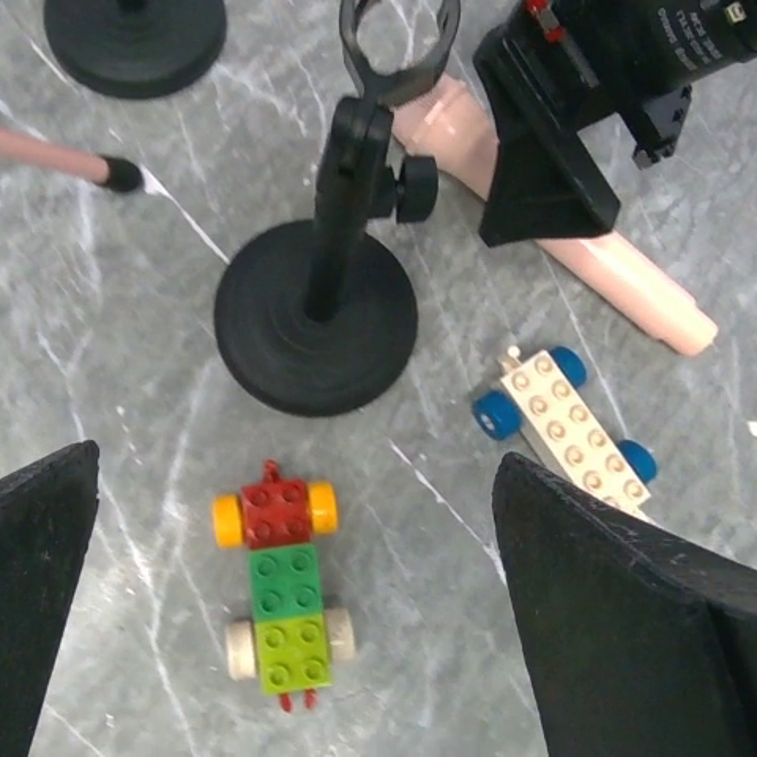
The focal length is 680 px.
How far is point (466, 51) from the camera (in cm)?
44.3
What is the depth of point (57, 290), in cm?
38.3
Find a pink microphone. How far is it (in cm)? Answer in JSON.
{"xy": [442, 122], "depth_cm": 38.2}
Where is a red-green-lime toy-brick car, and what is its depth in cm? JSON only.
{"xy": [287, 645], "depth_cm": 30.8}
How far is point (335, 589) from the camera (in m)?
0.362
